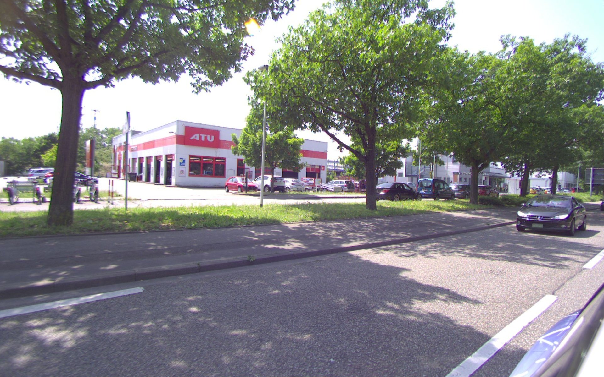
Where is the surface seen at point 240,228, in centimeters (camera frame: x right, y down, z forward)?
(-162, 119, 882)

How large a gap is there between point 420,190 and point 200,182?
23540 millimetres

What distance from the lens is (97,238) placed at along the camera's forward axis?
22.2ft

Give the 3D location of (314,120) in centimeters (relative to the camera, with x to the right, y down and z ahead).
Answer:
(69, -263, 1321)

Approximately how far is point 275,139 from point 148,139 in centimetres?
2712

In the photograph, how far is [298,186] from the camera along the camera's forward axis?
29.2 m

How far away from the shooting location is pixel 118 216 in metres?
8.71

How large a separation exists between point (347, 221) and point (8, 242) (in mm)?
8922

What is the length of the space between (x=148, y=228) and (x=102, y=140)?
69710 millimetres

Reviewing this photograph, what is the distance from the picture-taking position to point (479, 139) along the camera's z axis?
20.5 metres

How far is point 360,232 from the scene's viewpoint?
912 cm

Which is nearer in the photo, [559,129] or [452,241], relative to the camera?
[452,241]

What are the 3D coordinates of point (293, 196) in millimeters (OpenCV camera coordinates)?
(-383, 871, 23864)

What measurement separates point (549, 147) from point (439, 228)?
2622cm

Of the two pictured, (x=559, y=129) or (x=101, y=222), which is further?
(x=559, y=129)

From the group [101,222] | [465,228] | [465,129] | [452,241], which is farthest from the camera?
[465,129]

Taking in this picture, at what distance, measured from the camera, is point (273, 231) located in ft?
28.2

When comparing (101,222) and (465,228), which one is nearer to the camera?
(101,222)

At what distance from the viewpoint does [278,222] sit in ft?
32.7

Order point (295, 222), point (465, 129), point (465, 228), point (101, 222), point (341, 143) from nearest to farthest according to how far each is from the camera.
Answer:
point (101, 222), point (295, 222), point (465, 228), point (341, 143), point (465, 129)

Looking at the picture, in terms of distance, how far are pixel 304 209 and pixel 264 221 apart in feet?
11.5

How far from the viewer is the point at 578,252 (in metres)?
7.54

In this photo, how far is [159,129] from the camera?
127 ft
